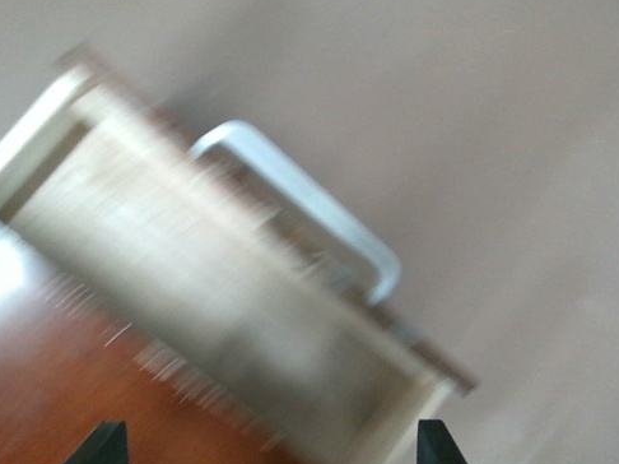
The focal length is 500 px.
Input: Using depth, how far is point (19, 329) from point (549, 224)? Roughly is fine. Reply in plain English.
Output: 534 millimetres
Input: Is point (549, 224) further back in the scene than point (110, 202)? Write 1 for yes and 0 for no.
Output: 1
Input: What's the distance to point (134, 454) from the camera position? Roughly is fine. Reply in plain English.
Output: I'd say 263 millimetres.
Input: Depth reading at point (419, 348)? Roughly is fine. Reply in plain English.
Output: Maybe 365 millimetres.
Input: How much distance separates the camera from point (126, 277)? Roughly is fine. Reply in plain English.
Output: Depth: 336 millimetres.
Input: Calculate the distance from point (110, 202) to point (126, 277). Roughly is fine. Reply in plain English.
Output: Estimated: 52 millimetres.
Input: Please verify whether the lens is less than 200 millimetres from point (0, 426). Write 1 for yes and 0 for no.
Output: 0
